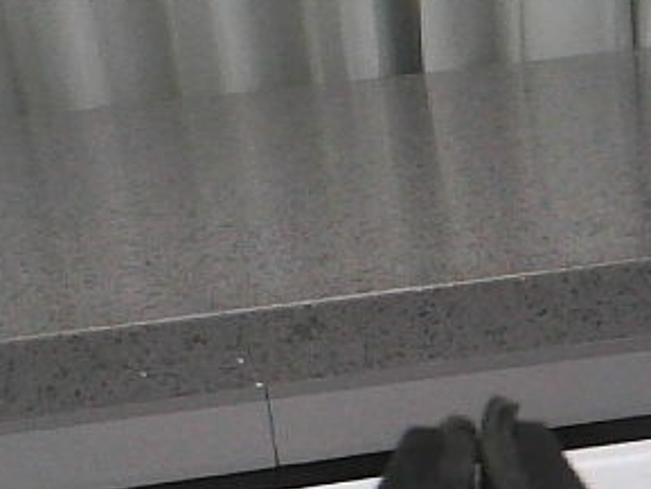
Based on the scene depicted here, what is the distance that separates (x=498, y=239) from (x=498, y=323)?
0.063 metres

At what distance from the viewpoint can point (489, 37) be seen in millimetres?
1117

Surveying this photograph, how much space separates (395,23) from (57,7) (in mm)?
329

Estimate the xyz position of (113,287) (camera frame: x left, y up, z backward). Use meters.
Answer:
(0.107, -0.022, -0.585)

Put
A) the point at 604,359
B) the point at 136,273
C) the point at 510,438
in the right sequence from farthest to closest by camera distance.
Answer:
the point at 136,273 > the point at 604,359 > the point at 510,438

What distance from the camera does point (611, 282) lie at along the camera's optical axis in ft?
1.671

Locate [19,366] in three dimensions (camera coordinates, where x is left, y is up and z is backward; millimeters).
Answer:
(139, -56, -535)

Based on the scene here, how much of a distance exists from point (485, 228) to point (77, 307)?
0.210 m

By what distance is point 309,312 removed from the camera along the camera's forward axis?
1.709 feet

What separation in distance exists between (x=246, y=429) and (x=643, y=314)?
202 millimetres

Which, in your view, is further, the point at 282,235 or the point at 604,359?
the point at 282,235

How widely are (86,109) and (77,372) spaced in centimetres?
67.4

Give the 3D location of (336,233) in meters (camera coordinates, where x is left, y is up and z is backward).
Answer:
(-0.006, 0.006, -0.619)

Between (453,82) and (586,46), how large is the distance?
0.157m

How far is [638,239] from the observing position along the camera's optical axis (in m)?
0.533

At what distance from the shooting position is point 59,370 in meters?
0.535

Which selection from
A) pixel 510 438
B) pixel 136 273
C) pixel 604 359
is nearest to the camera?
pixel 510 438

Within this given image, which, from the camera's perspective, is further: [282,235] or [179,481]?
[282,235]

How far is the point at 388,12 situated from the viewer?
3.680 feet

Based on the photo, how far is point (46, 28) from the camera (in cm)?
114.4

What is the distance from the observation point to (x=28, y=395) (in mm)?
540

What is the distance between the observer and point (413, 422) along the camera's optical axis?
54.7 cm

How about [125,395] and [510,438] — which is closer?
[510,438]
